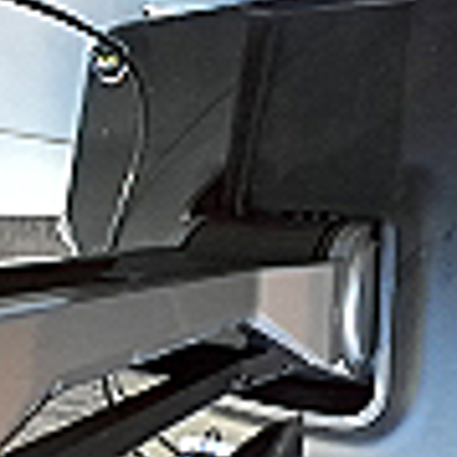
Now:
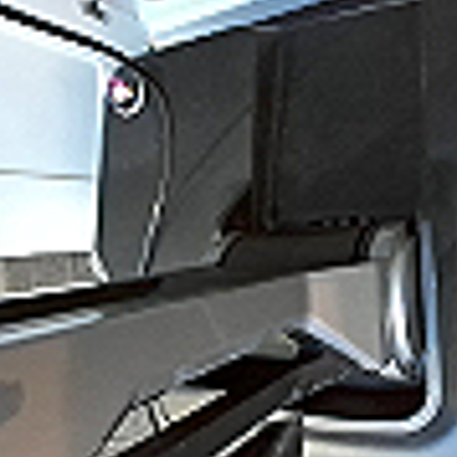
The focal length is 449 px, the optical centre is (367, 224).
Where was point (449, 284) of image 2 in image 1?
[407, 289]
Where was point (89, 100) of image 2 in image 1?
[74, 63]
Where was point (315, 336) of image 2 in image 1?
[261, 331]
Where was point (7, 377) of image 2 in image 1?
out of view
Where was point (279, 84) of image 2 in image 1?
[266, 69]
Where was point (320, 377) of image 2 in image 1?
[261, 372]
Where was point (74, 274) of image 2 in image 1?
[47, 238]
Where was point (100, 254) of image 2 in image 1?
[69, 221]
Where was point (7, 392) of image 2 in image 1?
out of view
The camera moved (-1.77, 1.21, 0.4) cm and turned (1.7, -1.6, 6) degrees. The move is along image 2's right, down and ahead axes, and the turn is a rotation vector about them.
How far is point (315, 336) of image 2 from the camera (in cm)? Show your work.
Same point in image 1: (261, 331)
Lens distortion: small
With the camera's turn undone = (261, 331) rotated by (-1.7, 1.6, -6) degrees = (286, 354)
Shift in x = 286 - 315 = -29 px
Pixels from centre = 286 - 367 = -81 px
Depth = (focal length × move right - pixels from centre × move ahead) / shift = (449 × (-1.77) - (-81) × 0.4) / (-29) = (-794.73 - (-32.4)) / (-29) = -762.33 / (-29) = 26.3 cm
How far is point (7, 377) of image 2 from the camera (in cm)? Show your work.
Same point in image 1: out of view, so can't triangulate
Depth ≈ 10.9 cm
